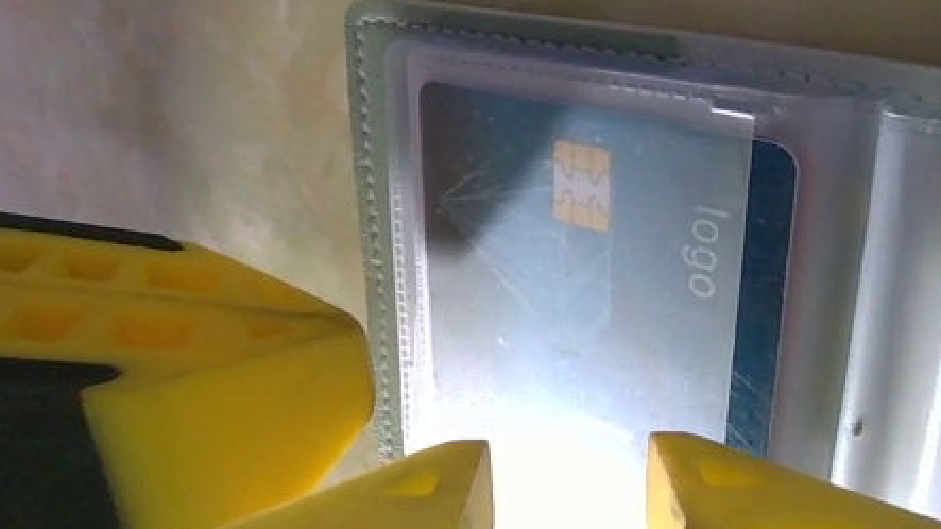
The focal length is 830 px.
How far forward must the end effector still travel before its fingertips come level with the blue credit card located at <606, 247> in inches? ~0.8 inches
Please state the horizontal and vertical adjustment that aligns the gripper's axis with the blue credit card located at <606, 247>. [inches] 0.2 inches right; 0.7 inches up
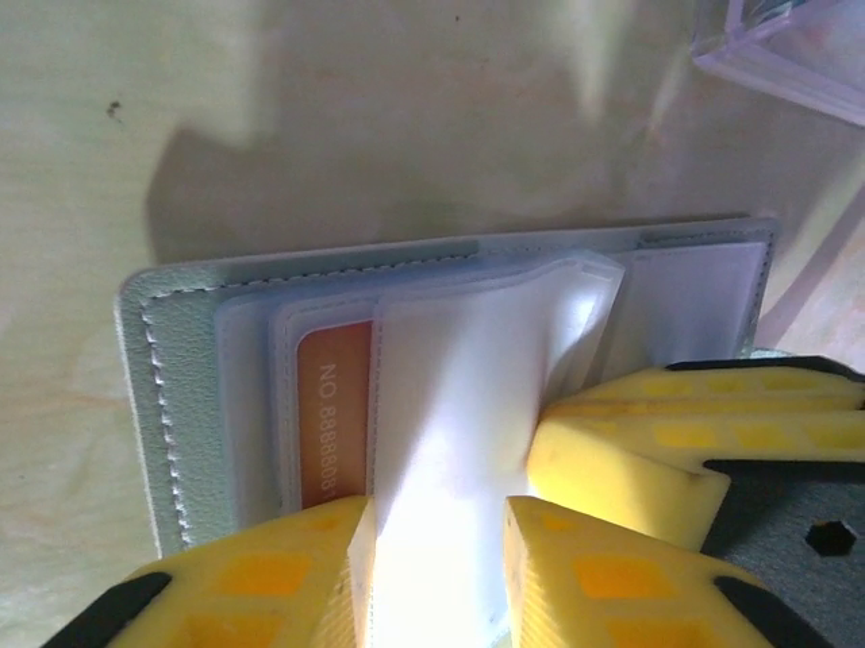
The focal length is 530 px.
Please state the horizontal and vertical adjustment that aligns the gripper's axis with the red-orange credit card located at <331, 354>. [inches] 0.6 inches left; 1.2 inches up
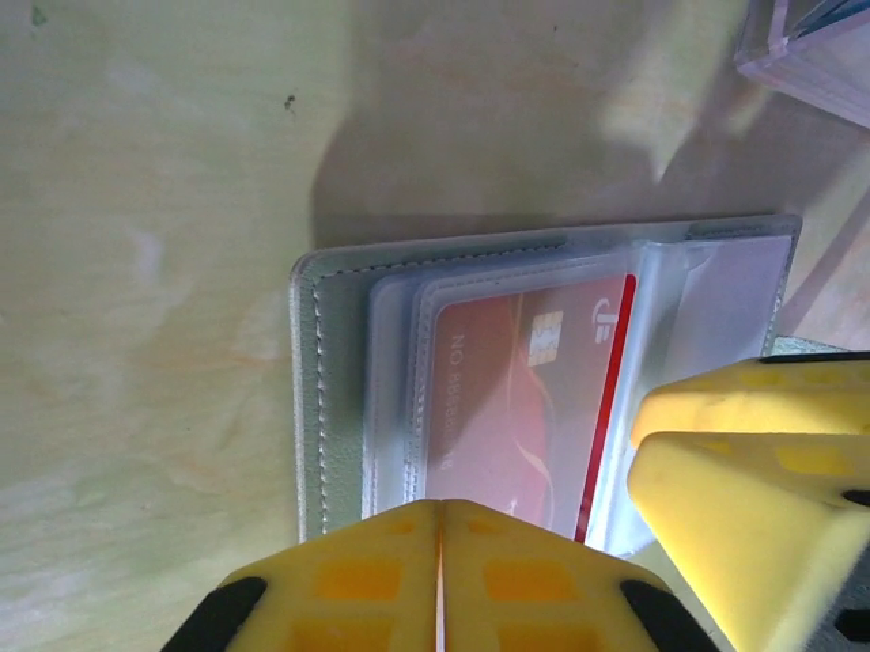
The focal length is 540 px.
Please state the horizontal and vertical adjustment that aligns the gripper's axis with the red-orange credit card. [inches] 0.6 inches right; 0.6 inches up
